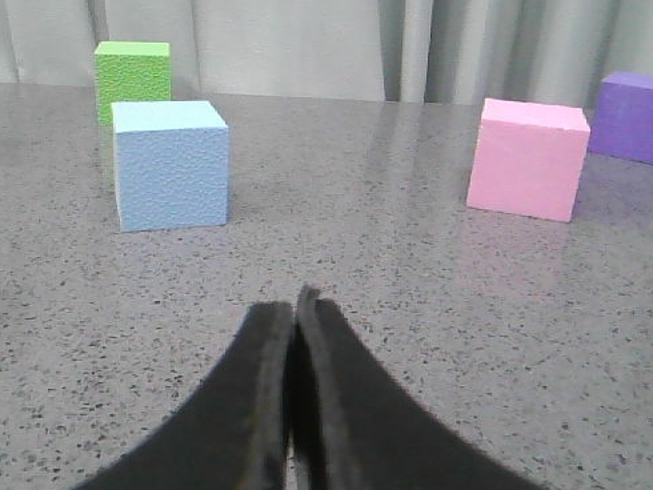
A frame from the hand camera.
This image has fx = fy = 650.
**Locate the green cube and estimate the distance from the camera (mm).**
(132, 80), 529 millimetres

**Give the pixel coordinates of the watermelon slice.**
watermelon slice not found

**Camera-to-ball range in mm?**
can't see any ball

